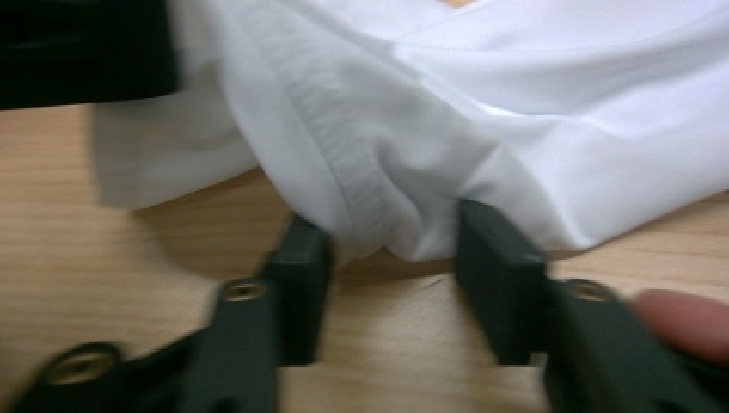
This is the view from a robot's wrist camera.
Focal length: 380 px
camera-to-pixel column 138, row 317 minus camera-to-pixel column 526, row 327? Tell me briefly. Looks like 0.056 metres.
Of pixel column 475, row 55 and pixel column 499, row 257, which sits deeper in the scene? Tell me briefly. Probably pixel column 475, row 55.
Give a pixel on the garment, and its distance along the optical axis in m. column 344, row 162, 0.083 metres
